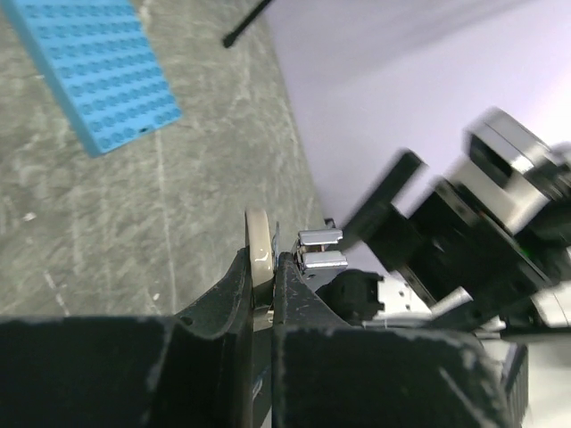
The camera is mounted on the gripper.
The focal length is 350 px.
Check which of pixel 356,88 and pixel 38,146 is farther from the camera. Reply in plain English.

For pixel 356,88 versus pixel 38,146, the deeper object is pixel 356,88.

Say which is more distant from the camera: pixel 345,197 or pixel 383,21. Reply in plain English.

Of the two, pixel 345,197 and pixel 383,21, the farther is pixel 345,197.

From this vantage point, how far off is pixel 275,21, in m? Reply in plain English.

Seen from the camera, pixel 275,21 lies at a depth of 0.744 meters.

